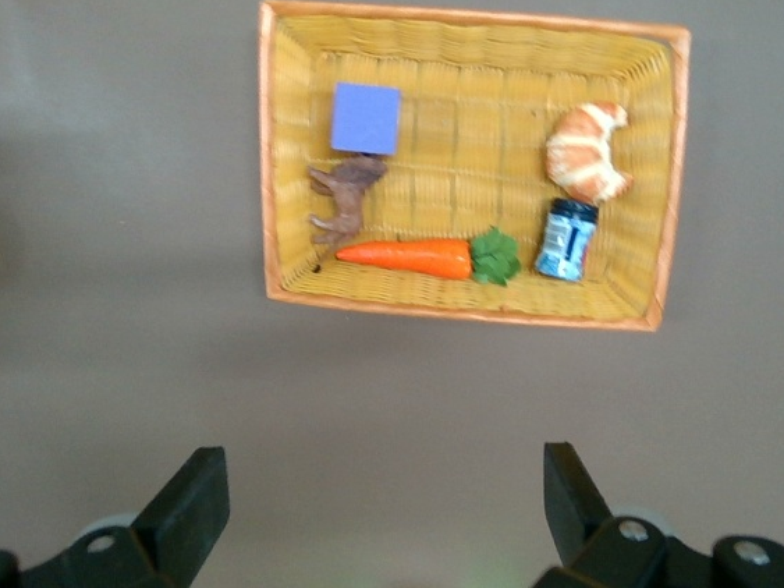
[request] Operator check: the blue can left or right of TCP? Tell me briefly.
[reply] Right, as far as I can tell.
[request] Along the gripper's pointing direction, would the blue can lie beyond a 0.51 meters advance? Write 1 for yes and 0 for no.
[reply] 0
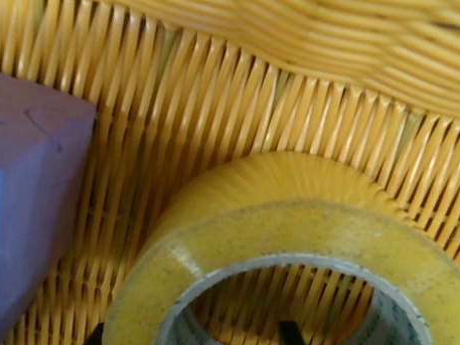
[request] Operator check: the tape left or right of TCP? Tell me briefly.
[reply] Right, as far as I can tell.
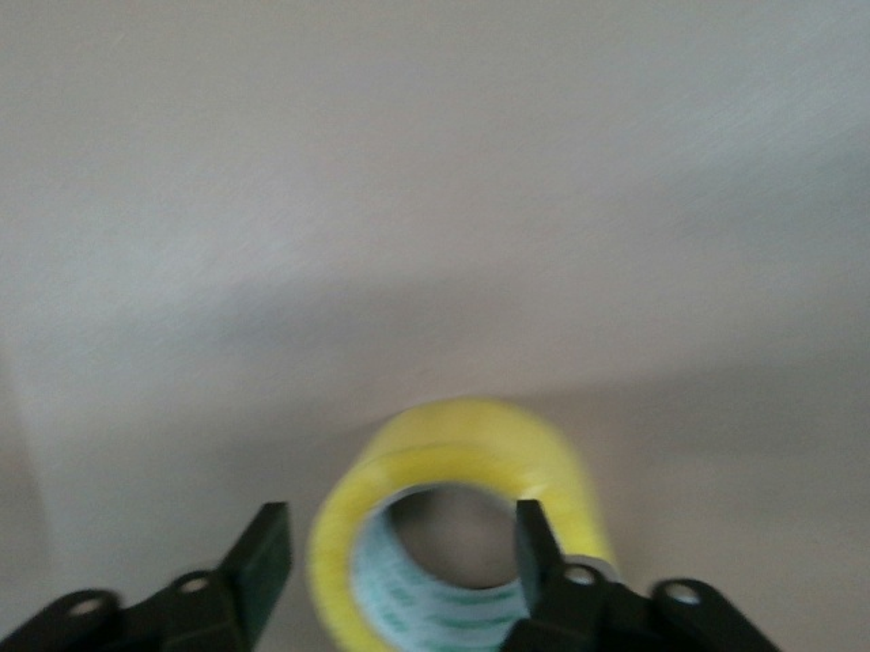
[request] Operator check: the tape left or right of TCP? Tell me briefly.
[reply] Left, as far as I can tell.
